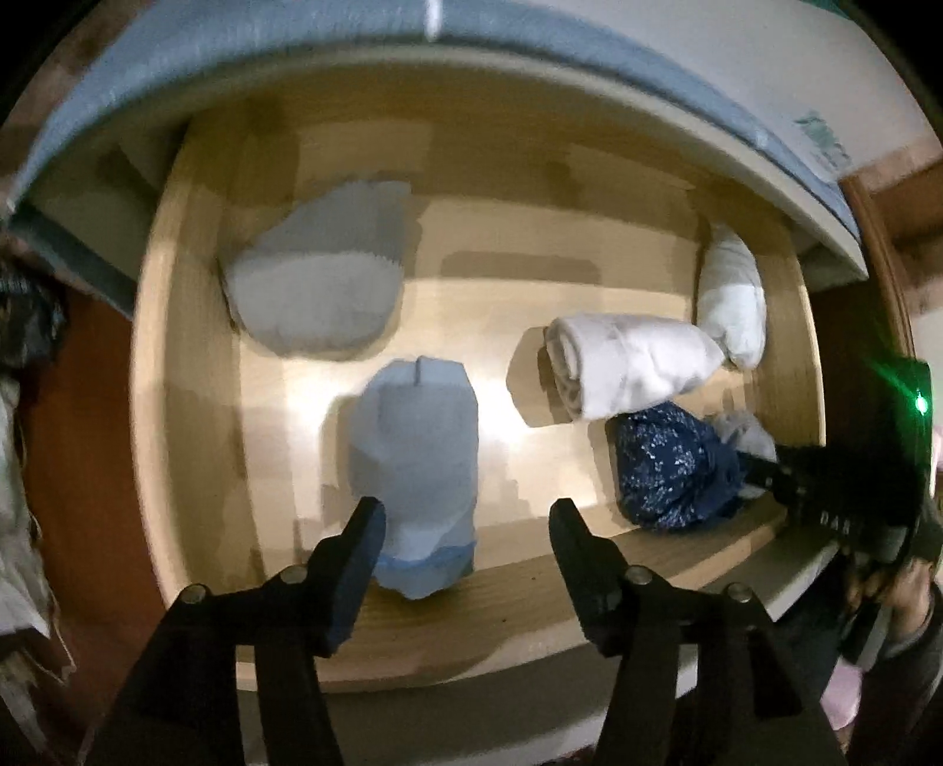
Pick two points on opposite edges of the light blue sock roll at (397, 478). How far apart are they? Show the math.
Real size ≈ 5.5 cm
Endpoints: (347, 479), (477, 477)
Apparent size = sqrt((477 - 347)^2 + (479 - 477)^2) = 130 px
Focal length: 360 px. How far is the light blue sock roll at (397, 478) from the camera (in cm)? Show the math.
Distance = focal length * real size / apparent size = 360 * 5.5 / 130 = 15.2 cm
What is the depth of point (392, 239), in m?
0.145
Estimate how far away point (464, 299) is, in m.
0.186
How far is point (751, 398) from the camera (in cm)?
24.4
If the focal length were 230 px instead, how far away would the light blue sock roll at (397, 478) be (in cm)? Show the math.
Distance = focal length * real size / apparent size = 230 * 5.5 / 130 = 9.7 cm
